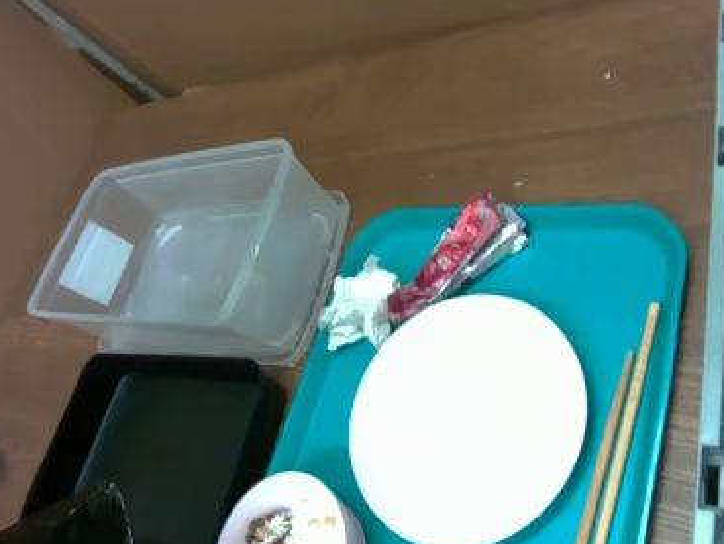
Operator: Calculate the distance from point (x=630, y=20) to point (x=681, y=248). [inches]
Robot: Approx. 10.3 in
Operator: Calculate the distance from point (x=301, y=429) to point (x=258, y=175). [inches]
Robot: Approx. 10.2 in
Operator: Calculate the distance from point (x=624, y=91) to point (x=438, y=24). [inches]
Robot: Approx. 10.0 in
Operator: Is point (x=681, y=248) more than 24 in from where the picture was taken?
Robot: No
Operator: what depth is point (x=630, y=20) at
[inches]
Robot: Approx. 22.3 in
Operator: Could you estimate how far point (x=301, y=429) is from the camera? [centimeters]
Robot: Approx. 55.0 cm
